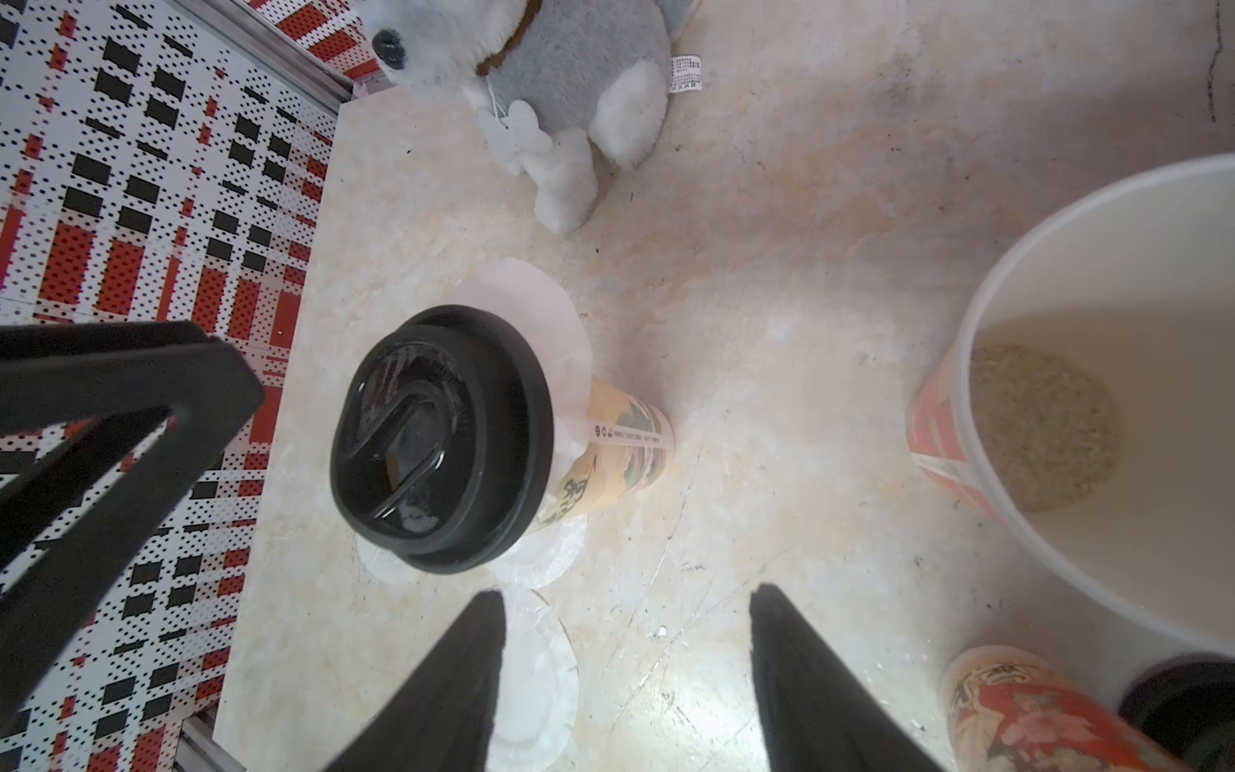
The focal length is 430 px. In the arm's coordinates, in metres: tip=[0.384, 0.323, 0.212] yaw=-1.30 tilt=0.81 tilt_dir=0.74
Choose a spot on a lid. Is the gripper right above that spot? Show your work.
Lid: pixel (444, 435)
Spot straight below the gripper: (763, 542)
Error right in the picture ≈ -0.067 m
Error up in the picture ≈ 0.042 m
Picture right, in the arm's axes = (cos(yaw), sin(yaw)) = (cos(-1.30), sin(-1.30)) = (0.267, -0.964)
Picture up, in the arm's axes = (-sin(yaw), cos(yaw)) = (0.964, 0.267)
Move = error right × picture right + error up × picture up = -0.067 × (0.267, -0.964) + 0.042 × (0.964, 0.267) = (0.023, 0.076) m
Goal = tip + move = (0.384, 0.323) + (0.023, 0.076) = (0.407, 0.399) m
Distance to move = √(0.023² + 0.076²) = 0.079 m
Lined up (within 0.02 m)? 0.079 ≥ 0.02, so no
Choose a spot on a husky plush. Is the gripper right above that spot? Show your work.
Husky plush: pixel (559, 68)
Spot straight below the gripper: (763, 542)
Error right in the picture ≈ -0.087 m
Error up in the picture ≈ 0.266 m
Picture right, in the arm's axes = (cos(yaw), sin(yaw)) = (cos(-1.30), sin(-1.30)) = (0.267, -0.964)
Picture up, in the arm's axes = (-sin(yaw), cos(yaw)) = (0.964, 0.267)
Move = error right × picture right + error up × picture up = -0.087 × (0.267, -0.964) + 0.266 × (0.964, 0.267) = (0.233, 0.155) m
Goal = tip + move = (0.384, 0.323) + (0.233, 0.155) = (0.617, 0.478) m
Distance to move = √(0.233² + 0.155²) = 0.280 m
Lined up (within 0.02 m)? 0.280 ≥ 0.02, so no
